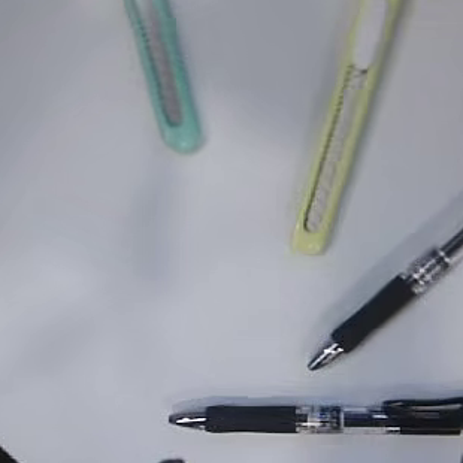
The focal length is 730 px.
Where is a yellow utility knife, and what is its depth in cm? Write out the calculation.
Location: (374, 24)
Edges: (327, 116), (363, 127)
Span in the image = sqrt((363 - 327)^2 + (127 - 116)^2) = 38 px
True span ≈ 1.5 cm
Depth = focal length * true span / span in the image = 730 * 1.5 / 38 = 28.8 cm
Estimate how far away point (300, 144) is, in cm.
30.5
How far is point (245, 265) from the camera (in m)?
0.312
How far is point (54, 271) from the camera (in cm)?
31.5
